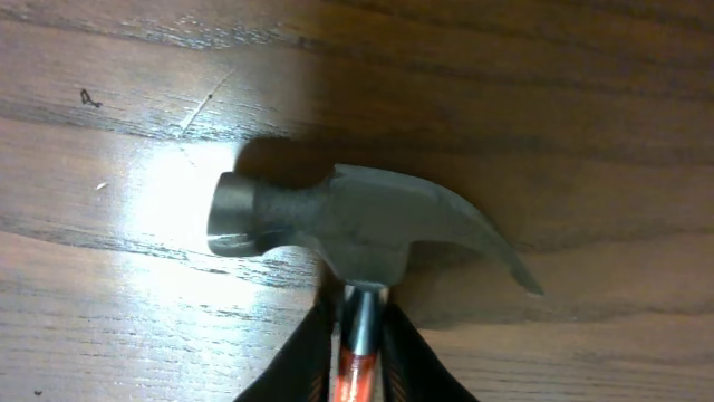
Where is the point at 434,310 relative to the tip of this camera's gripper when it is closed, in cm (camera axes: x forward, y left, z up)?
(0.2, -2.2, 0.5)

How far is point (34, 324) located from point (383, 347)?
9.4cm

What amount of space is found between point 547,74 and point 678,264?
6.5 cm

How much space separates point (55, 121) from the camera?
71mm

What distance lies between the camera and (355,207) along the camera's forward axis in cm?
6.7

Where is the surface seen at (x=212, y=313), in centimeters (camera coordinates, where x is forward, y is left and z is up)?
(9.6, 3.8, -3.0)

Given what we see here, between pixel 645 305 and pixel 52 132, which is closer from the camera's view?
pixel 52 132

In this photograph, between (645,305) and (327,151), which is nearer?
(327,151)

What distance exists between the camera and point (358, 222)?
6.7 cm

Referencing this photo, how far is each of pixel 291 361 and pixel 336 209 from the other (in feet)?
0.094

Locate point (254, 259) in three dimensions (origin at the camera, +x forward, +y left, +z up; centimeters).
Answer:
(8.8, 2.4, -1.5)

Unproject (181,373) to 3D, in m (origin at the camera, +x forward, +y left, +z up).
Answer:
(0.107, 0.051, -0.052)

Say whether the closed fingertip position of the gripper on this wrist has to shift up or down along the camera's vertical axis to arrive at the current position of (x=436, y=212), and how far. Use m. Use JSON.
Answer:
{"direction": "up", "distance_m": 0.032}

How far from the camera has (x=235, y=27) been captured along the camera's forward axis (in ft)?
0.209

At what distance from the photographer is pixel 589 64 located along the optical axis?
0.222 feet

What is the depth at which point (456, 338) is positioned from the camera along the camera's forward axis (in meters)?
0.102

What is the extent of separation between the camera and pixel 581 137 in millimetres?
75

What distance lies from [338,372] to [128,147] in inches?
2.79

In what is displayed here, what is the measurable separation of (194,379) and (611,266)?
0.120m

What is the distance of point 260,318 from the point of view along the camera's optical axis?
0.097 metres

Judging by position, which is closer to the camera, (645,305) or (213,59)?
(213,59)

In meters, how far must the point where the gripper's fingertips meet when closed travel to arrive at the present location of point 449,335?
0.028

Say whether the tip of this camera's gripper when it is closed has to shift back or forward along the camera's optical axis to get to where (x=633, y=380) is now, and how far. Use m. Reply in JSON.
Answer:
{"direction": "forward", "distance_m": 0.017}

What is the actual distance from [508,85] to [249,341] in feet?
0.298

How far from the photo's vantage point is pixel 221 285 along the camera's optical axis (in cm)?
9.1
